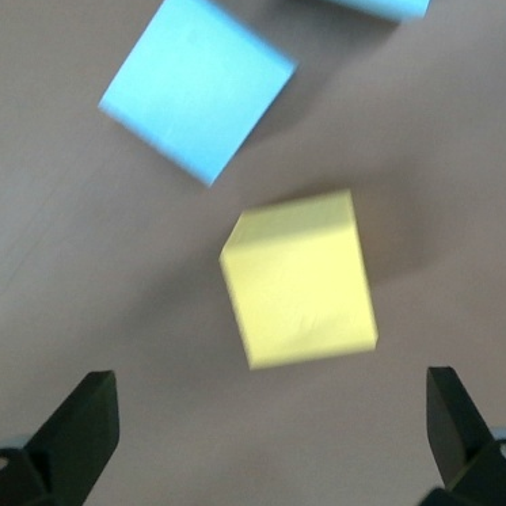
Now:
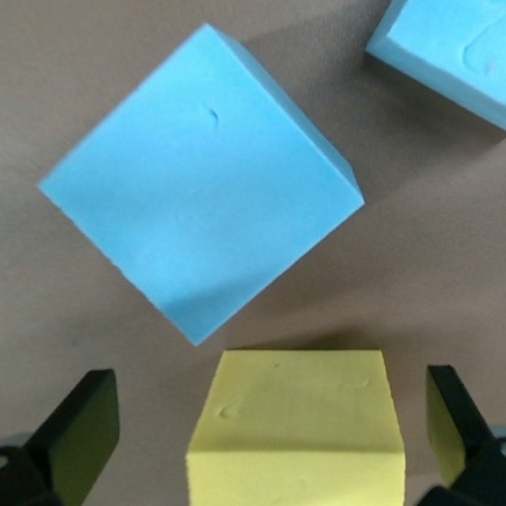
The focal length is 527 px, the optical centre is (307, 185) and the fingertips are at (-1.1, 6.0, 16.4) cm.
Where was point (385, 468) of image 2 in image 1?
[345, 236]
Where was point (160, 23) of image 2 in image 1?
out of view
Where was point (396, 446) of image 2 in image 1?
[350, 222]
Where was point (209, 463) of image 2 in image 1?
[238, 256]
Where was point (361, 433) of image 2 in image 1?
[329, 220]
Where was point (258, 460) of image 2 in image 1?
[267, 247]
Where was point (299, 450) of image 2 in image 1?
[290, 236]
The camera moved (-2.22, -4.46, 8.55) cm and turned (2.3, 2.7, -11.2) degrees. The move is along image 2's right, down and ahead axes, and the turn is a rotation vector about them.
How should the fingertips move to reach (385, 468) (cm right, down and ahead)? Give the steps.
Same point in image 1: (345, 236)
Lens distortion: small
With the camera's turn undone = (345, 236) rotated by (-2.3, -2.7, 11.2) degrees = (308, 261)
Shift in y = 261 − 468 = -207 px
Pixels from centre = 261 − 185 = 76 px
Depth = (focal length × move down − pixels from centre × move ahead) ÷ shift = (527 × (-4.46) − 76 × 8.55) ÷ (-207) = (-2350.42 − 649.8) ÷ (-207) = -3000.22 ÷ (-207) = 14.5 cm
Right of the camera = (x − centre x) × depth ÷ focal length = (385 − 307) × 14.5 ÷ 527 = 2.1 cm
Down from the camera = (y − centre y) × depth ÷ focal length = (468 − 185) × 14.5 ÷ 527 = 7.8 cm
Offset = (right, down, depth) − fingertips = (2.1, 7.8, 14.5) − (-1.1, 6.0, 16.4) = (3.2, 1.8, -1.9) cm
Would closing now pinch that exact spot? maybe
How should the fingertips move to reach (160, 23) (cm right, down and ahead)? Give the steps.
Same point in image 1: out of view, so can't triangulate
Estimated depth ≈ 18.0 cm
Right of the camera = (x − centre x) × depth ÷ focal length = (160 − 307) × 18.0 ÷ 527 = -5.0 cm
Down from the camera = (y − centre y) × depth ÷ focal length = (23 − 185) × 18.0 ÷ 527 = -5.5 cm
Offset = (right, down, depth) − fingertips = (-5.0, -5.5, 18.0) − (-1.1, 6.0, 16.4) = (-3.9, -11.5, 1.6) cm
Would closing now pinch that exact spot? no
